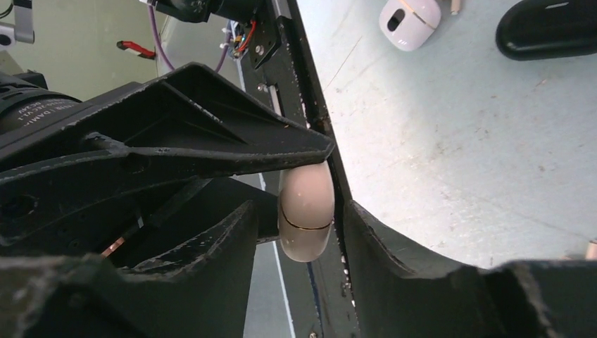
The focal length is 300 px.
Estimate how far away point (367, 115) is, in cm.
31.3
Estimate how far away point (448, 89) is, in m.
0.249
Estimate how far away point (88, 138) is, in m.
0.104
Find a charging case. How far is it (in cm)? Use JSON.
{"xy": [411, 17], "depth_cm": 24.9}
